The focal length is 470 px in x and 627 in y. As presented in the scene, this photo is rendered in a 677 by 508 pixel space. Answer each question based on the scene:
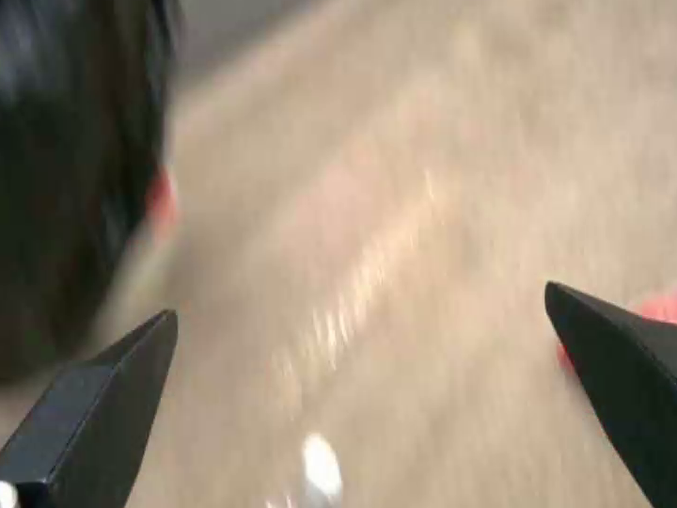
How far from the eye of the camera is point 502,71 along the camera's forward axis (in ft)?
2.438

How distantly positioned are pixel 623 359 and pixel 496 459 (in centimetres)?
33.0

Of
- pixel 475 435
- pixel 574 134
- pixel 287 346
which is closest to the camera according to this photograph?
pixel 475 435

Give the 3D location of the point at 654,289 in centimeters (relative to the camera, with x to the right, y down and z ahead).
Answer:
(32.0, 2.7, 47.4)

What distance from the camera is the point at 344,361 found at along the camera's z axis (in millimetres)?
476

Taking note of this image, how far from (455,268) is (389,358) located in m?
0.118

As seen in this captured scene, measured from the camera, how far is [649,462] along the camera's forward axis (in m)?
0.093

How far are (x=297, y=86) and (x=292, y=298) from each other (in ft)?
1.247

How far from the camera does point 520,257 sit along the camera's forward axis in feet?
1.714

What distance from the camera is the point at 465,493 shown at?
1.269 feet

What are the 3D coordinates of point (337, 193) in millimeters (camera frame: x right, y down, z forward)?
(-2, -61, 629)

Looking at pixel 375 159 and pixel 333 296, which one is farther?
pixel 375 159

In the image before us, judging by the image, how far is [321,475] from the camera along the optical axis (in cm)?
41.1

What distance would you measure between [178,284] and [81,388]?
50.8 cm

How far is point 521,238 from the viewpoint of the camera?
539 millimetres

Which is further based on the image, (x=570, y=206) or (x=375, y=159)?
(x=375, y=159)

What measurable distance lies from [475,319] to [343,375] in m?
0.143

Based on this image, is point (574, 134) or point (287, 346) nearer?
point (287, 346)

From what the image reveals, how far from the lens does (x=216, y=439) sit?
447 mm

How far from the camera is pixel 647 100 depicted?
2.134 ft

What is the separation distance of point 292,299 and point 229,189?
20.5 cm

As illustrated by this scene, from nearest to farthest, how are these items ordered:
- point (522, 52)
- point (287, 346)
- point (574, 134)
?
point (287, 346) < point (574, 134) < point (522, 52)

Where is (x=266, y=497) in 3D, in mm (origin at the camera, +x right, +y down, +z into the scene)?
(-63, 161, 407)
